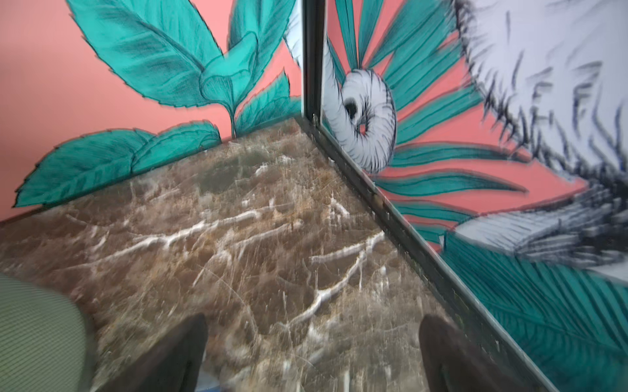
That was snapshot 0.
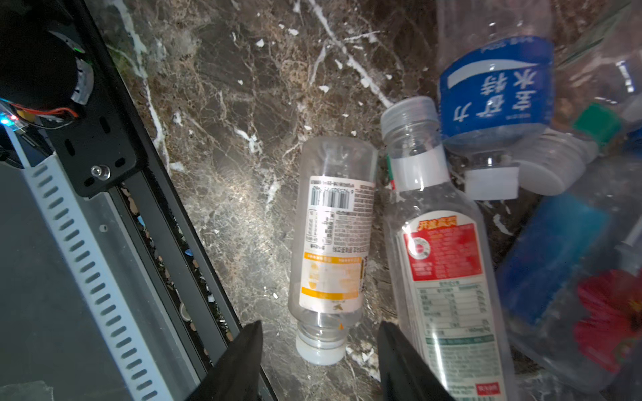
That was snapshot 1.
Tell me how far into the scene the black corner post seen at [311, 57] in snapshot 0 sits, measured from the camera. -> Approx. 0.422m
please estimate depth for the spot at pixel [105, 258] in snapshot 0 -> Approx. 0.306m
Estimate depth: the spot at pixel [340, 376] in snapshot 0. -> Approx. 0.237m
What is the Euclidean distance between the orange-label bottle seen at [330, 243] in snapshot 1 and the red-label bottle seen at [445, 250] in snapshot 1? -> Approx. 0.070m
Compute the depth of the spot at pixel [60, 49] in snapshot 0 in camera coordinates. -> Approx. 0.274m
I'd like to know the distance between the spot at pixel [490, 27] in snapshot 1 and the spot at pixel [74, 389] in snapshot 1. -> Approx. 0.445m
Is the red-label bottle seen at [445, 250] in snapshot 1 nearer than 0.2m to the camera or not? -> Yes
